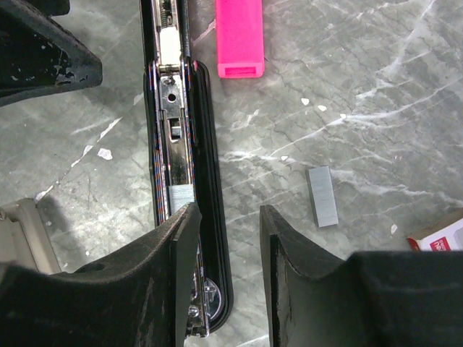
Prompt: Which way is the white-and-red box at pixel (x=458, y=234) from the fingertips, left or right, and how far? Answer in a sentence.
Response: Centering the tool tip on the white-and-red box at pixel (x=458, y=234) calls for a sideways translation of 12.9 cm right.

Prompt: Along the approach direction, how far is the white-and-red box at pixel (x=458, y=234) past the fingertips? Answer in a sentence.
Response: Along the tool axis, the white-and-red box at pixel (x=458, y=234) sits beyond the tool tip by 0.5 cm.

